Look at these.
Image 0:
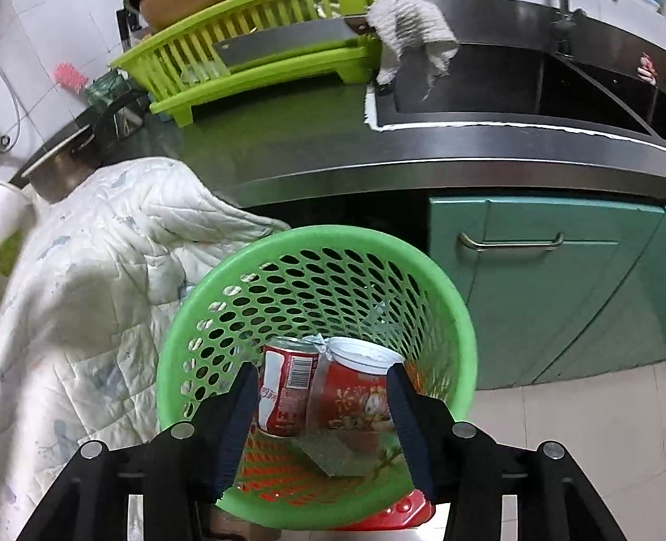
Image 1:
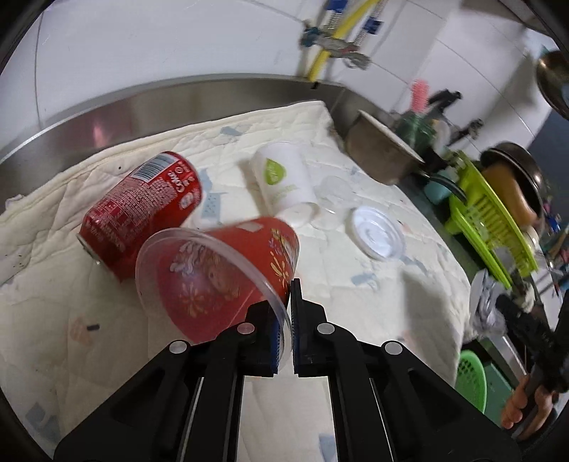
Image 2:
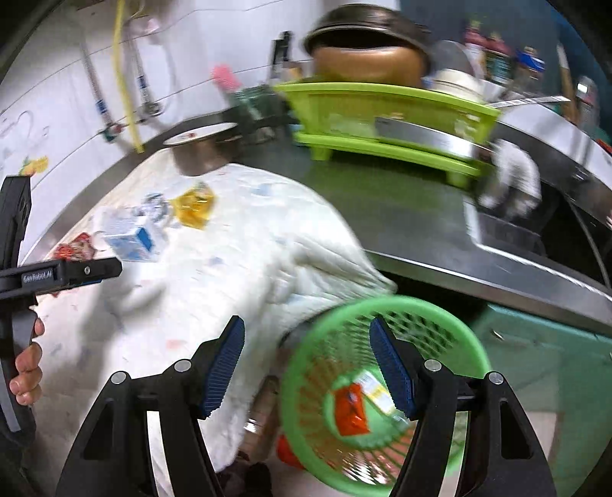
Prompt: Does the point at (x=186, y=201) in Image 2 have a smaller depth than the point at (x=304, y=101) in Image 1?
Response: yes

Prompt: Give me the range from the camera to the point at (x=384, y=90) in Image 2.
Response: ~0.292 m

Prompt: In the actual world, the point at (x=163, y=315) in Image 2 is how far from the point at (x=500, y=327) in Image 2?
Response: ~0.498 m

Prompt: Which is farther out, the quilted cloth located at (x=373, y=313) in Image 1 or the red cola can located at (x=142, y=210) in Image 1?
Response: the quilted cloth

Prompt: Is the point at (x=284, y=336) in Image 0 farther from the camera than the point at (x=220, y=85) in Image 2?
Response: no

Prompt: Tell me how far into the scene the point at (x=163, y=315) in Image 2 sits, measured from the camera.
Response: ~0.251 m

